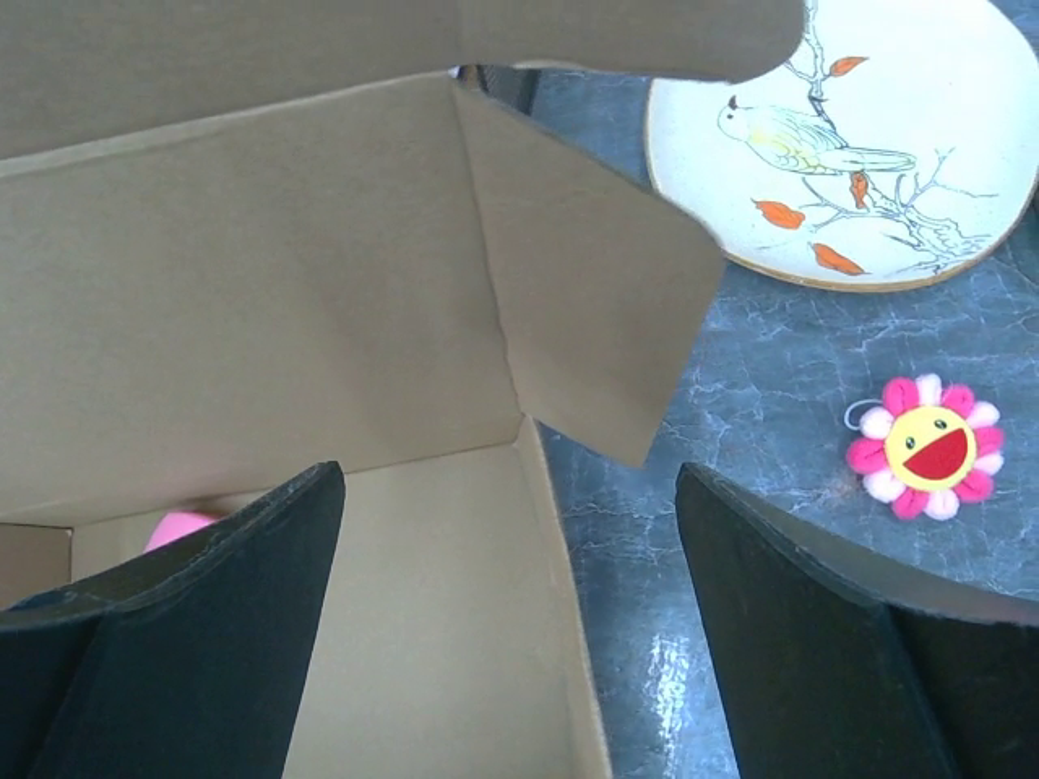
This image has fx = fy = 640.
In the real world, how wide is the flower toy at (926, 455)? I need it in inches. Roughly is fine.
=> ~3 in
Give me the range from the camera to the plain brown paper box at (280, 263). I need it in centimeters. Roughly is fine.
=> ~16 cm
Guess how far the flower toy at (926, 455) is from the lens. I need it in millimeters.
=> ~288 mm
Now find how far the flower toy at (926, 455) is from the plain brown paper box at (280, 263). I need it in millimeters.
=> ~285 mm
